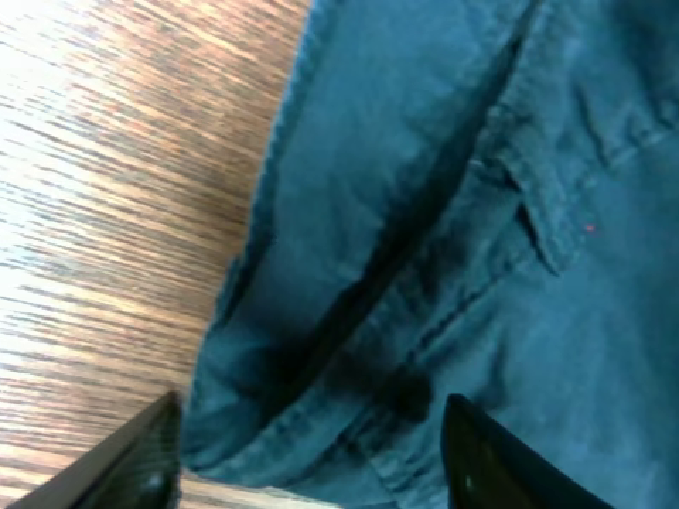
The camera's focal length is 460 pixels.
Find the distance between the spot at column 317, row 337 and the spot at column 545, row 38.
a: 6.9 cm b: 3.6 cm
a

Find the depth of the spot at column 245, row 23.
a: 7.6 cm b: 2.0 cm c: 3.9 cm
a

please estimate depth for the spot at column 317, row 337
a: 8.7 cm b: 12.6 cm
a

How far is the spot at column 214, row 279 from me, looking through this camera?
a: 8.9 cm b: 17.1 cm
a

